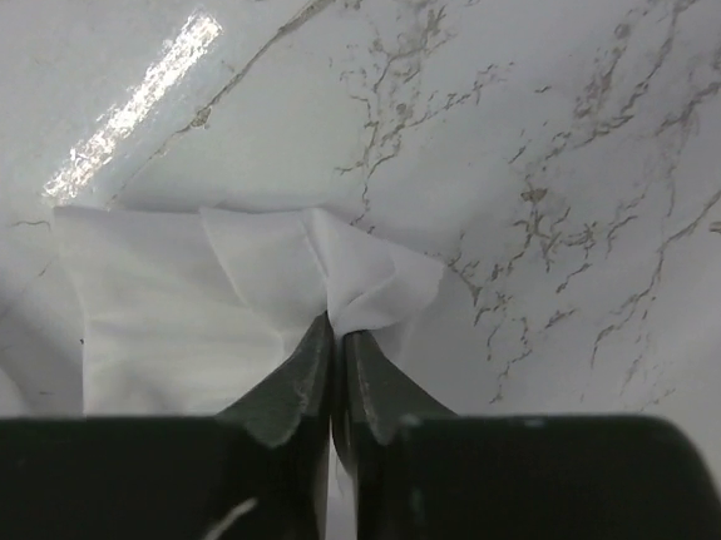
Question: Report the depth value at the spot at (261,181).
Answer: 0.141 metres

Question: distance camera the spot at (153,150)
Answer: 0.138 metres

Question: I want to know how far the point at (361,288) is from the camera.
Answer: 0.140 metres

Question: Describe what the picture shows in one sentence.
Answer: A dark two-fingered gripper is pinching a piece of white fabric, bunching it into folds over a white surface with grey-brown veins.

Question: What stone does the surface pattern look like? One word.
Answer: Marble

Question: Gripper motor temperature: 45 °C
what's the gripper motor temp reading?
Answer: 45 °C

